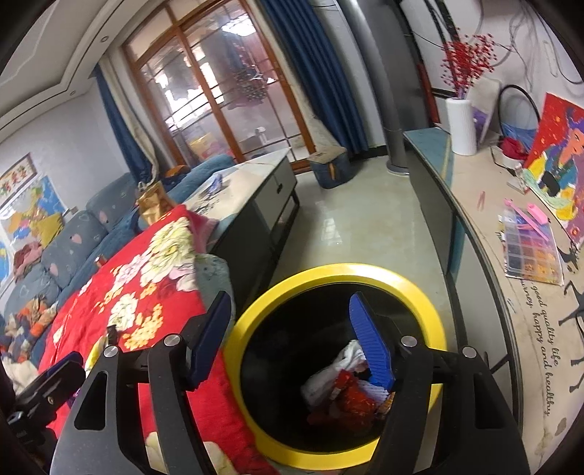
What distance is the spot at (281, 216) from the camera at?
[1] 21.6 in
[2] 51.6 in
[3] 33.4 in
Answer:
2
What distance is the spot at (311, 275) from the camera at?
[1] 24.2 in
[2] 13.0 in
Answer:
2
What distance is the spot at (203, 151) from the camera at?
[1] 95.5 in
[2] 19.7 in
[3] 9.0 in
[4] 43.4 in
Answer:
1
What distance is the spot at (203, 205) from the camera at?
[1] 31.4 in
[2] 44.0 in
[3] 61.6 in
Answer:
2
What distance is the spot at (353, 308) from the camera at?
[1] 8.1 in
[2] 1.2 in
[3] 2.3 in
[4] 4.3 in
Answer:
4
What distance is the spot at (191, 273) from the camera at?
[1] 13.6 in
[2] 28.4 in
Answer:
1
